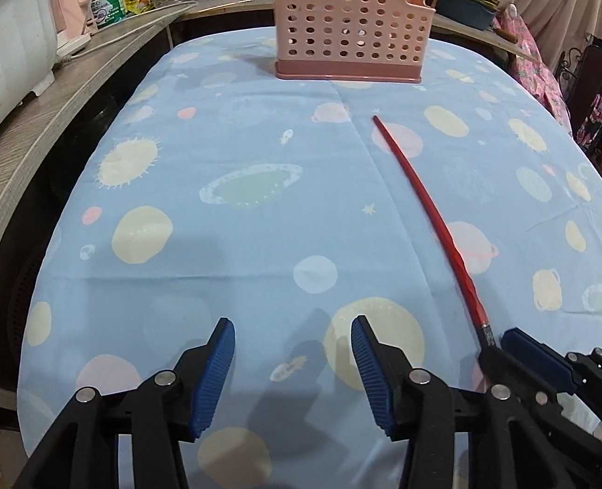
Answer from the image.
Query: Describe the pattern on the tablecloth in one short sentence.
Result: It has a space-themed print of pale planets, spots and stars.
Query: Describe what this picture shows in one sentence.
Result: Black and blue robotic gripper fingers reach over a table with a light blue cloth, where a red stick lies near a pink basket with holes in it.
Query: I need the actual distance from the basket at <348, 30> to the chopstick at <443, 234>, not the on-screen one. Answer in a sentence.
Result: That's roughly 24.0 cm.
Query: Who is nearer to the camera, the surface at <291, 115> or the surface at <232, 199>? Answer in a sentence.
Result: The surface at <232, 199> sits closer.
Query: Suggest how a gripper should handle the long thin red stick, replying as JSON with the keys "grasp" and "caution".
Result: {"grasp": "close the fingers across the shaft near its middle", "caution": "use gentle force so it does not roll or snap"}
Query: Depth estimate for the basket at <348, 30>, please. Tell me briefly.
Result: Maybe 24.3 cm.
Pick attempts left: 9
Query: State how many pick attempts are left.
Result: 9 pick attempts
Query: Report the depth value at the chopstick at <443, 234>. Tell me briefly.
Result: Approximately 17.3 cm.
